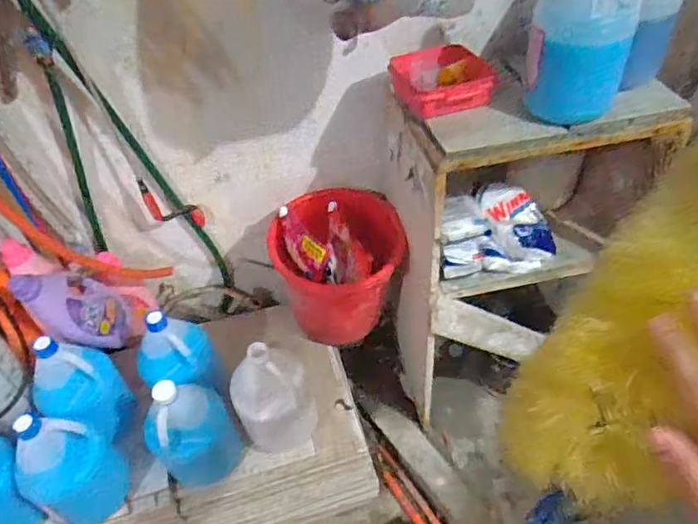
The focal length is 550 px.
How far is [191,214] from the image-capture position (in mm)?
1248

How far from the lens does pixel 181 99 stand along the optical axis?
109.1 cm

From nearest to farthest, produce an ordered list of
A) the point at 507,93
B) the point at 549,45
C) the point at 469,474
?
the point at 549,45
the point at 507,93
the point at 469,474

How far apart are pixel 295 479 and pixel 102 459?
0.384 metres

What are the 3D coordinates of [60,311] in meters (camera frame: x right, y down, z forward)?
(-0.541, 0.093, 1.022)

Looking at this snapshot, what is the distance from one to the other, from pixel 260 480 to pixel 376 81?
0.864m

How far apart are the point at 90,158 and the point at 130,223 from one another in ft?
0.569

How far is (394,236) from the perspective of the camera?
4.015 ft

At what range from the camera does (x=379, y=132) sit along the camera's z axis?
1.221 meters

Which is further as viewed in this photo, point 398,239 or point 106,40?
point 398,239

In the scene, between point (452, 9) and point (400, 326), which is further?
point (400, 326)

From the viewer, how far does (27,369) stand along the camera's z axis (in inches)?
41.90

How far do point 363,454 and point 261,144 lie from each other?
0.714m

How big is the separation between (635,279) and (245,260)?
111.9cm

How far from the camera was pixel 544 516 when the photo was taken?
0.429 metres

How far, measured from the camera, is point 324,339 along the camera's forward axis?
4.313 feet

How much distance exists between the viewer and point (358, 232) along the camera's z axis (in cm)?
124.4

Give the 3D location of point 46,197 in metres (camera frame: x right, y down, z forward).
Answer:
(-0.621, -0.133, 1.119)

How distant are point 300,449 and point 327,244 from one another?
0.451 m

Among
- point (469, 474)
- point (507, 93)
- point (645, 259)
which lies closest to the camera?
point (645, 259)

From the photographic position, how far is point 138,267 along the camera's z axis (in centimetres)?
129.9

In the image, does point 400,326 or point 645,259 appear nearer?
point 645,259

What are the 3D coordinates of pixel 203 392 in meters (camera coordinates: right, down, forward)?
(-0.282, 0.253, 1.064)
